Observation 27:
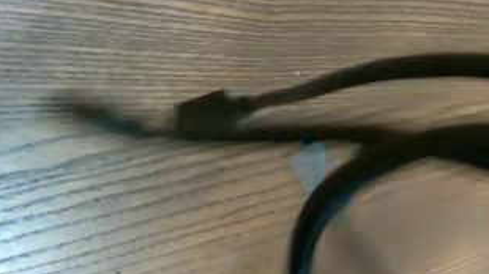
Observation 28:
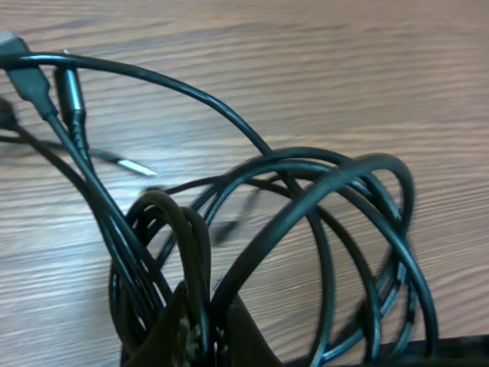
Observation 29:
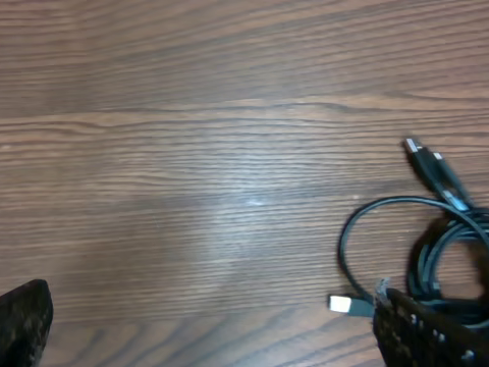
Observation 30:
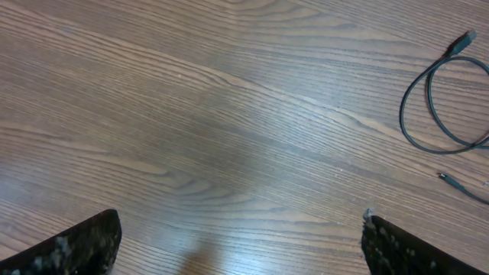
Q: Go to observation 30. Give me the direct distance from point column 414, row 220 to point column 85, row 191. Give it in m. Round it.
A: Approximately 0.50 m
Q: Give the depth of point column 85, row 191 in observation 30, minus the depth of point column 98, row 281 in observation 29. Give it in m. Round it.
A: 0.14 m
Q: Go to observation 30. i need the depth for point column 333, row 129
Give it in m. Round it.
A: Approximately 0.36 m
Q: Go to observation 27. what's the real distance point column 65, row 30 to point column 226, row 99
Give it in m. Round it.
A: Approximately 0.08 m
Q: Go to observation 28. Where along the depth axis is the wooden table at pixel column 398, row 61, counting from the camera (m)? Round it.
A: Approximately 0.39 m
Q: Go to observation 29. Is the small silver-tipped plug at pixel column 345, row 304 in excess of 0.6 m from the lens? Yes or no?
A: No
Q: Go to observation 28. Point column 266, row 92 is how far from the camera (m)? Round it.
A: Approximately 0.33 m
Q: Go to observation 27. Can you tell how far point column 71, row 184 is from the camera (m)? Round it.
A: Approximately 0.24 m
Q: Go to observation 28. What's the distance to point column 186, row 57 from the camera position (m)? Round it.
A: Approximately 0.30 m
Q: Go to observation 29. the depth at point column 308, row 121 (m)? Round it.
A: Approximately 0.27 m
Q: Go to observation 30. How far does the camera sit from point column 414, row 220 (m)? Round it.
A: Approximately 0.37 m
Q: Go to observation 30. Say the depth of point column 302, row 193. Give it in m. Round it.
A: Approximately 0.37 m
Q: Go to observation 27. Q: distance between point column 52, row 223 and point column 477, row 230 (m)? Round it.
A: Approximately 0.38 m
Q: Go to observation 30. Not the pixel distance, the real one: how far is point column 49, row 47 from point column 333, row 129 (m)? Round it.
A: Approximately 0.43 m
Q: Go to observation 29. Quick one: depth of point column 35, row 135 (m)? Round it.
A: Approximately 0.24 m
